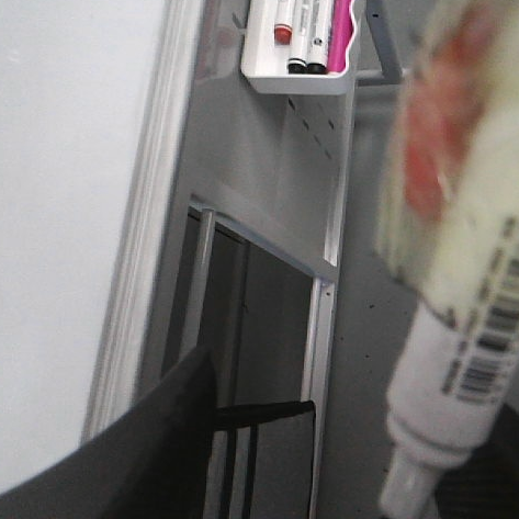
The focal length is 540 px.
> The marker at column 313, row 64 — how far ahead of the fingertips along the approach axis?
13.0 in
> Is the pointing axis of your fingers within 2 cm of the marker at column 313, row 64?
nope
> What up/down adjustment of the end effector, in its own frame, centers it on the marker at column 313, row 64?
1.9 in up
